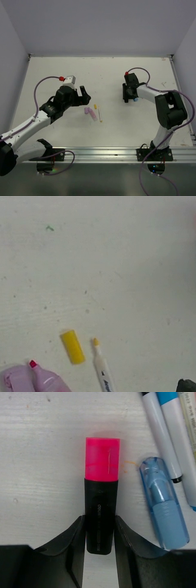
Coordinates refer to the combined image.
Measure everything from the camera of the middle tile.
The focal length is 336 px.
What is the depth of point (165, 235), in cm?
37.8
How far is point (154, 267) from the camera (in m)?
0.366
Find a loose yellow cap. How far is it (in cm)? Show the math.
Location: (72, 346)
Edges: (66, 331), (79, 363)
Size in the image = sqrt((79 - 66)^2 + (363 - 331)^2) = 35 px
Real size: about 3.1 cm
Distance = focal length * real size / size in the image = 336 * 3.1 / 35 = 29.8 cm
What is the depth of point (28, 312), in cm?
29.7
